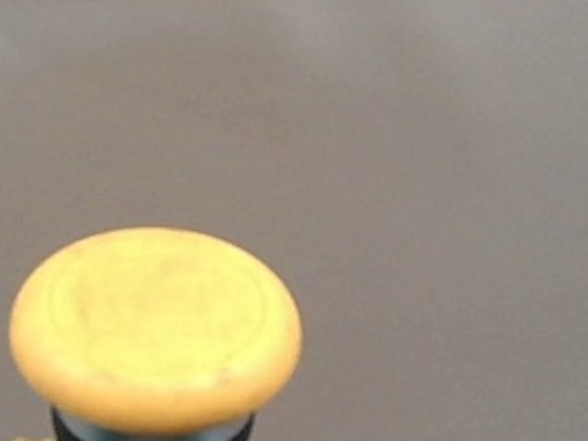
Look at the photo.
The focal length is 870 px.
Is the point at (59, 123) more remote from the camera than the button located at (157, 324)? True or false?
True.
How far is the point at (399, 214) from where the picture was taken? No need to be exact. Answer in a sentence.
Its depth is about 31 cm.
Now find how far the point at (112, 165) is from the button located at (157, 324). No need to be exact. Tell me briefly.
About 24 cm apart.
